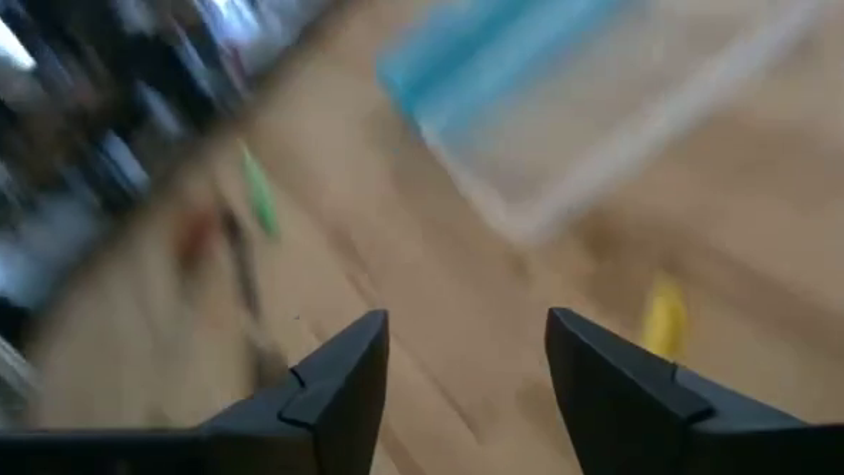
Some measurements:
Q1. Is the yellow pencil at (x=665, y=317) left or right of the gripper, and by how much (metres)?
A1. 0.091 m right

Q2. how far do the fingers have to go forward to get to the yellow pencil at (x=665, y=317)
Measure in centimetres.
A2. Approx. 8.7 cm

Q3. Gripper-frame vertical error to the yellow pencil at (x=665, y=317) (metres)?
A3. 0.041 m down

